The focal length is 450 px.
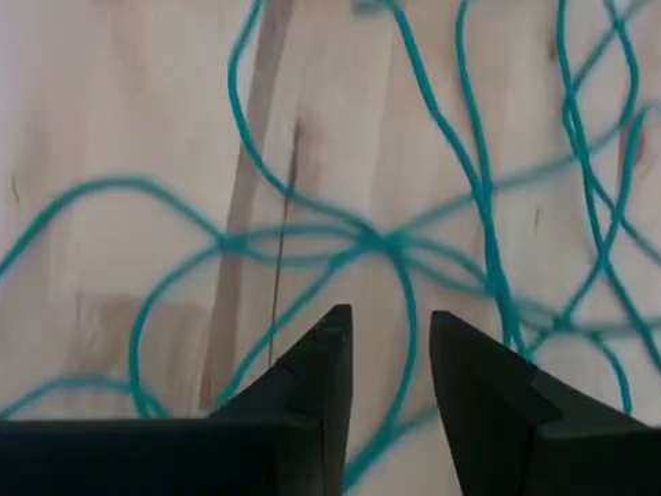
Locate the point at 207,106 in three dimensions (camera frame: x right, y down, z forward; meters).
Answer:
(-0.039, -0.045, 0.145)

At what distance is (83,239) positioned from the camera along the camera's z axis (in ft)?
0.45

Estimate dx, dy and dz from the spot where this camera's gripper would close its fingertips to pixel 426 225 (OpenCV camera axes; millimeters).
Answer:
(16, -27, 38)

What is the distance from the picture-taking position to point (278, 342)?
140mm

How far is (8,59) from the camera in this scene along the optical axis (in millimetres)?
141

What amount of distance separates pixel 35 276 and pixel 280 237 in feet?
0.24

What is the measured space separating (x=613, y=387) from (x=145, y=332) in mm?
154

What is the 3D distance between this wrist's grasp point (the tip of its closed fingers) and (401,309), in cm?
3.6

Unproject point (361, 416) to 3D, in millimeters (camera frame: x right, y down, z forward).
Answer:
(10, 53, 139)

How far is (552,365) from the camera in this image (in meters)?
0.14

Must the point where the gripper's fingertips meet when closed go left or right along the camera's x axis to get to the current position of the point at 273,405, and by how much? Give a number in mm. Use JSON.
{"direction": "left", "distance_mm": 24}

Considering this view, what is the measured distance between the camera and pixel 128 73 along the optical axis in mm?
144

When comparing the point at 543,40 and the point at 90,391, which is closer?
the point at 90,391

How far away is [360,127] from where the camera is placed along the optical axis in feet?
0.48

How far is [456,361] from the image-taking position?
0.08m

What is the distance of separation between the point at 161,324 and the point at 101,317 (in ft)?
0.06

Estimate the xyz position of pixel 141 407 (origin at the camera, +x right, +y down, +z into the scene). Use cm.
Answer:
(-5.6, 4.7, 13.5)

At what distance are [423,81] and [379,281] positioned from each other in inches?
2.75

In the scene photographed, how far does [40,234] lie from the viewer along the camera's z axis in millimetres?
137

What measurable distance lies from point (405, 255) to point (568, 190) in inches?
2.48

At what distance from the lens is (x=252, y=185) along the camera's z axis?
0.14 metres

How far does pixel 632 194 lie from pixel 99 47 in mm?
187

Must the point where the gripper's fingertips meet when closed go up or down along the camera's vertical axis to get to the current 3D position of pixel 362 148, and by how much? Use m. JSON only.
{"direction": "up", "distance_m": 0.052}
